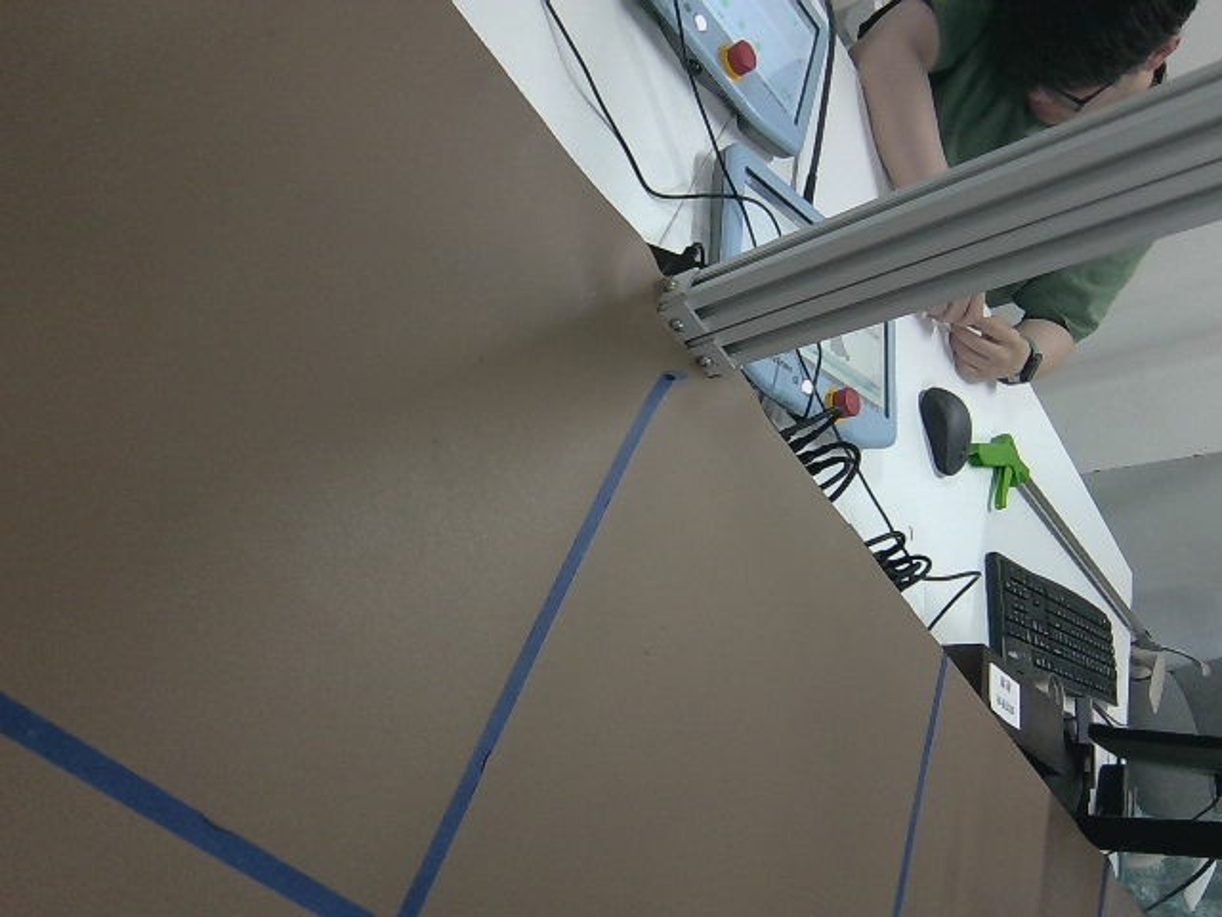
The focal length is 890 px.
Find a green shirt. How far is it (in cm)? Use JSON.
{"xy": [986, 115], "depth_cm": 123.2}
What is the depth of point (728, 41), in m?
0.834
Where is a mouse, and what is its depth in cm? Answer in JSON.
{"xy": [944, 411], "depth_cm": 106.0}
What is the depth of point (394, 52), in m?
0.449
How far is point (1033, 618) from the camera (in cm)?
116.8
